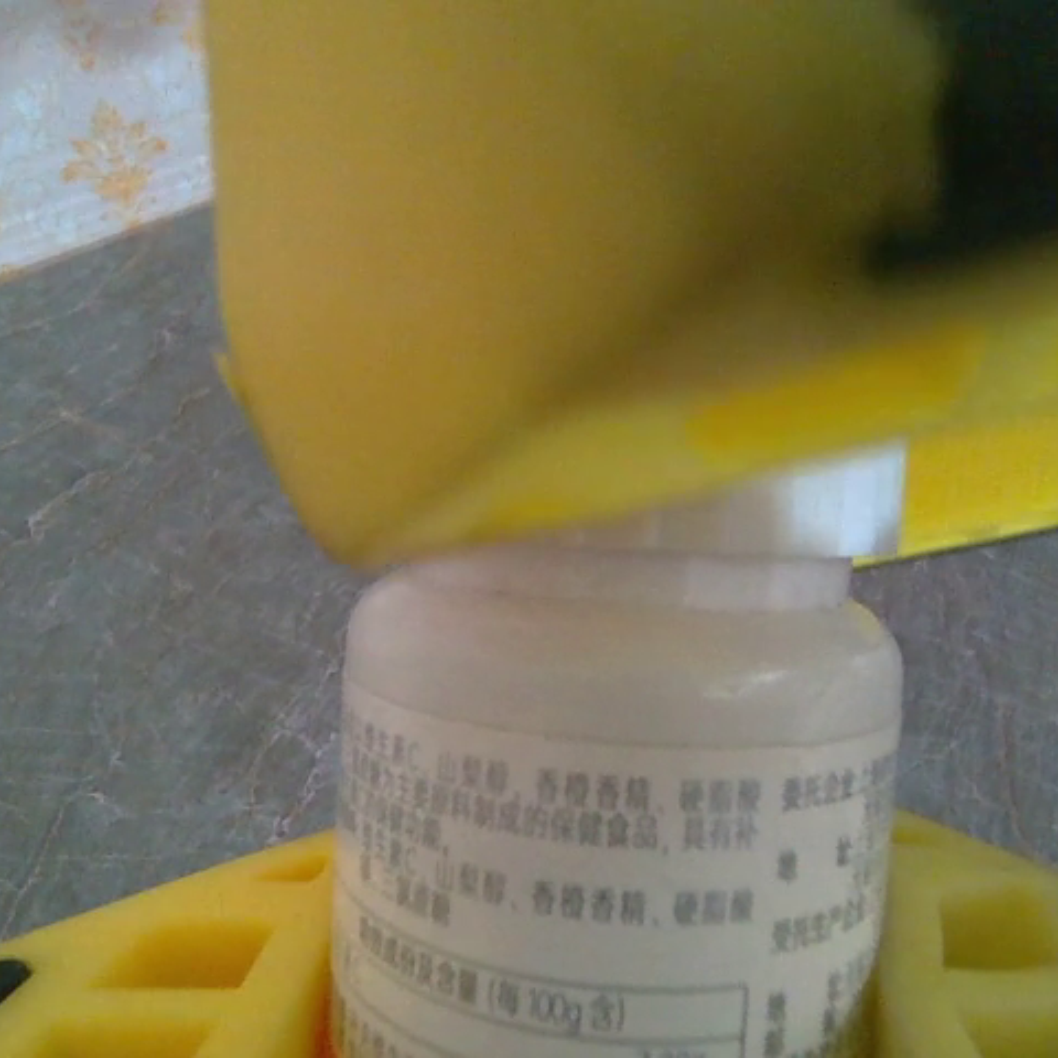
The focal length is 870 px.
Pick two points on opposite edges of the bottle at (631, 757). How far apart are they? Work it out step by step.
Actual span ≈ 4.0 cm
Edges: (342, 757), (893, 757)
Span in the image = 893 - 342 = 551 px
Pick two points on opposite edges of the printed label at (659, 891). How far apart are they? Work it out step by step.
Actual span ≈ 3.9 cm
Edges: (338, 872), (879, 904)
Span in the image = sqrt((879 - 338)^2 + (904 - 872)^2) = 542 px
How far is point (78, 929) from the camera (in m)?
0.07
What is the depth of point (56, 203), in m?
0.44
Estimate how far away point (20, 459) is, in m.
0.35
